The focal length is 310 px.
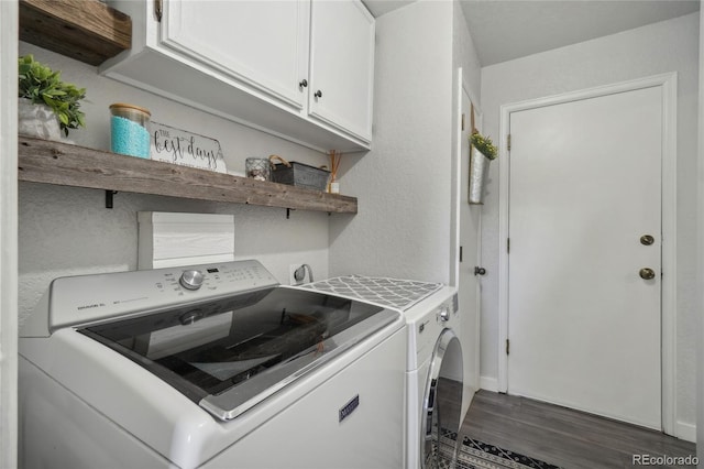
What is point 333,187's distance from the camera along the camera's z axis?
73.8 inches

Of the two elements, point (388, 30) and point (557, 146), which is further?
point (557, 146)

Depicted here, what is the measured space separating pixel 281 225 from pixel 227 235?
0.39m

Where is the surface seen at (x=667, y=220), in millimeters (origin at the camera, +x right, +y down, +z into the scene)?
(1916, -84, 1883)

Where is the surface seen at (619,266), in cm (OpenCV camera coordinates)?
(175, 21, 202)

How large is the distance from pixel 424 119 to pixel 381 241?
28.7 inches

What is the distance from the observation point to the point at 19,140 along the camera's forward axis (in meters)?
0.65

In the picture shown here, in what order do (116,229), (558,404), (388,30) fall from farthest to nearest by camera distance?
(558,404) > (388,30) > (116,229)

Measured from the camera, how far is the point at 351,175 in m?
1.96

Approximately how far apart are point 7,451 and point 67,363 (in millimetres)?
177

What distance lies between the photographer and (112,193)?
99 cm

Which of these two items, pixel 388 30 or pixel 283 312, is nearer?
pixel 283 312

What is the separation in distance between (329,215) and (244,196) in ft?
2.89

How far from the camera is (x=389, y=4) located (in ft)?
5.71

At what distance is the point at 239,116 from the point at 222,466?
4.19ft

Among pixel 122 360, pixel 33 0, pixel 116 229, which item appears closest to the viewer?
pixel 122 360

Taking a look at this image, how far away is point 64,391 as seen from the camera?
0.59 metres

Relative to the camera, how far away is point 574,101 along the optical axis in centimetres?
215

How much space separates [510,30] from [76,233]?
98.5 inches

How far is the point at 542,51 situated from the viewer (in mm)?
2227

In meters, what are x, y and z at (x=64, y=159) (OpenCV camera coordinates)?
(-0.67, -0.17, 0.72)

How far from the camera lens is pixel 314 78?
135 cm
